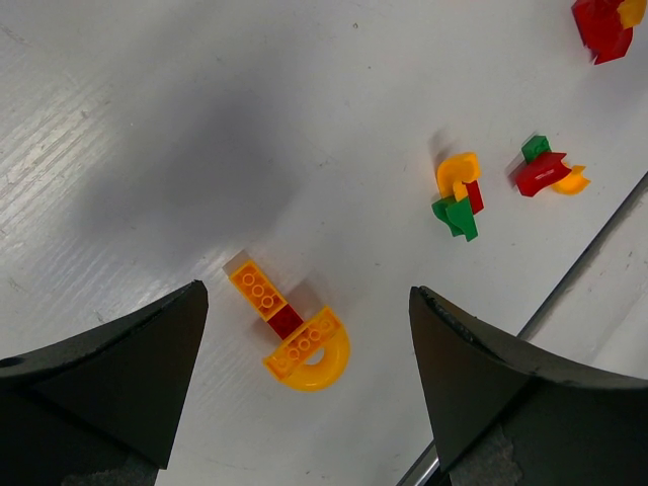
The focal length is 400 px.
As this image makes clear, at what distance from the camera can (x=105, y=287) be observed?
7.78 inches

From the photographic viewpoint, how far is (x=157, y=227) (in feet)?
0.66

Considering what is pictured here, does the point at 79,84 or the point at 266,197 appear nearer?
the point at 79,84

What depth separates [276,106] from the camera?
0.688 ft

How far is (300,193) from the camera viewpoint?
0.23 m

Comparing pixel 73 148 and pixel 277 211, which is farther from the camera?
pixel 277 211

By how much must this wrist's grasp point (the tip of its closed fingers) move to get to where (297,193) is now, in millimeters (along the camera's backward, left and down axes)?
(-78, 9, -47)

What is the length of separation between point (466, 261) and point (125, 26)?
0.26 metres

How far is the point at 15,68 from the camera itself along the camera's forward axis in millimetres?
162

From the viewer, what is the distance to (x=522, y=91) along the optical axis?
0.28 meters

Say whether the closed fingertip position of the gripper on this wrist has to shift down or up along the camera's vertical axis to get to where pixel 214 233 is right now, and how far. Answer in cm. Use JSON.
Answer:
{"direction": "up", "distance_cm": 2.4}

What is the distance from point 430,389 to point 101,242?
6.45 inches

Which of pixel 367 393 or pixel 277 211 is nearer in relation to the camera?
pixel 277 211

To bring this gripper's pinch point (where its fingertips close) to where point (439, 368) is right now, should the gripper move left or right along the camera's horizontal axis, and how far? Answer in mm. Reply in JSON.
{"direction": "right", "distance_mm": 40}

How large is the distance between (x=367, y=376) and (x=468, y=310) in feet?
0.32

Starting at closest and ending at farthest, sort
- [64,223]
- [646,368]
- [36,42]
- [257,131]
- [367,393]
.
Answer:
[36,42] < [64,223] < [257,131] < [367,393] < [646,368]

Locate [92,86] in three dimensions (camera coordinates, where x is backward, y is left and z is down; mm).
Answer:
(-174, 102, -71)

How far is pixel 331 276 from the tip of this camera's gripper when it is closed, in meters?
0.10

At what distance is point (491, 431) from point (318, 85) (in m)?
0.19

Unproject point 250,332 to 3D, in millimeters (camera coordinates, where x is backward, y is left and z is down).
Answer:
(-238, 43, 52)

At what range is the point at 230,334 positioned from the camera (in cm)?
23.3

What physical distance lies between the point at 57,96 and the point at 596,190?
0.39 meters

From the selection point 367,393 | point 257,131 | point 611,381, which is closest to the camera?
point 611,381

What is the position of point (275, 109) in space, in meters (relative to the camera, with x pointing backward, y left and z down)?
(-0.210, 0.025, -0.072)

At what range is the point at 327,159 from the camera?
22.9cm

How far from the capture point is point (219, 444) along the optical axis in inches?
9.81

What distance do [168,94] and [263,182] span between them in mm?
63
